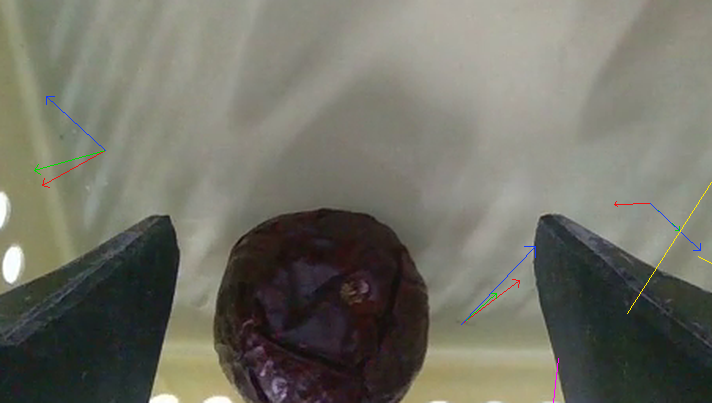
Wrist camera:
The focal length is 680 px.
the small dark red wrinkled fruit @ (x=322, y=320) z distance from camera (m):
0.146
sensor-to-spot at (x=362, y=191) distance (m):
0.173
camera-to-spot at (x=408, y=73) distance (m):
0.157
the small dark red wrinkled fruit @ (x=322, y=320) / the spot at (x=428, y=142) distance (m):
0.051
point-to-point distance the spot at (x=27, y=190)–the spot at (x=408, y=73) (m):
0.098
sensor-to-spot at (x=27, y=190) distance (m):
0.168
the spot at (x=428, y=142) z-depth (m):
0.166
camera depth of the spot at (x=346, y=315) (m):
0.148
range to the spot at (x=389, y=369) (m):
0.150
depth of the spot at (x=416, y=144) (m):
0.166
